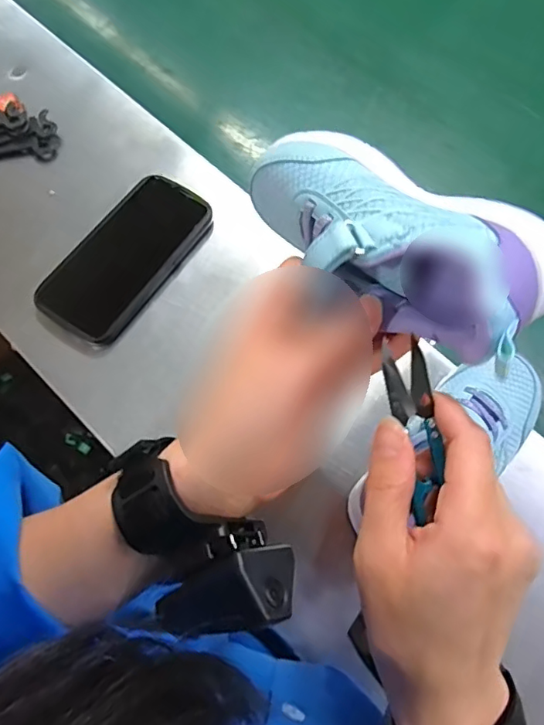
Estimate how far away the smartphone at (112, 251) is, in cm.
47.0
